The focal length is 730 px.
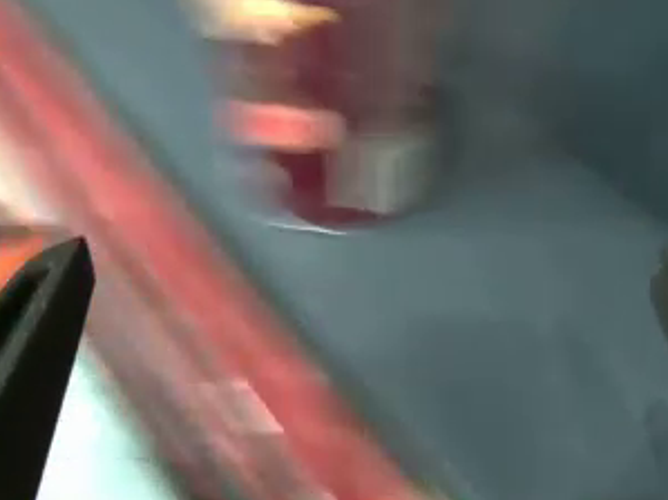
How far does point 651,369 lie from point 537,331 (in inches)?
1.47

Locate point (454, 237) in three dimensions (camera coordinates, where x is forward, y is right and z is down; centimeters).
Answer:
(26.3, 4.3, -0.4)

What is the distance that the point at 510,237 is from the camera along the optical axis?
0.262 meters

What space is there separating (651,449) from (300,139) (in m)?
0.143

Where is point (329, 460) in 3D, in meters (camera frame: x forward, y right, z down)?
(0.238, -0.002, 0.070)

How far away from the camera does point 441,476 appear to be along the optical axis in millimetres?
217

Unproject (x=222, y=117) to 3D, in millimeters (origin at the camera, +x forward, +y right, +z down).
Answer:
(297, -45, -53)

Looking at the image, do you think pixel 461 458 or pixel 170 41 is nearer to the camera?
pixel 461 458

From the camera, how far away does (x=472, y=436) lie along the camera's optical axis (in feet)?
0.732

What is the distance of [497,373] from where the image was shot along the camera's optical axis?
0.768ft

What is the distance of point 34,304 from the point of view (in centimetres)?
10.1

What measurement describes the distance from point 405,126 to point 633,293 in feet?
0.322

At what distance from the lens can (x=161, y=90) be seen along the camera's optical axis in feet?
1.006

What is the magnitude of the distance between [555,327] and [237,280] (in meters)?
0.110

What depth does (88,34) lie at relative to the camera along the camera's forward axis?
326 mm

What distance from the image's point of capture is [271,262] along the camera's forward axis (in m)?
0.261

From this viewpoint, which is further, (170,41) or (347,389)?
(170,41)

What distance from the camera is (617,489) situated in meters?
0.214

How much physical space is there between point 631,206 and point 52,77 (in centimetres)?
24.3

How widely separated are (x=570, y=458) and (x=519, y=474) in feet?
0.055
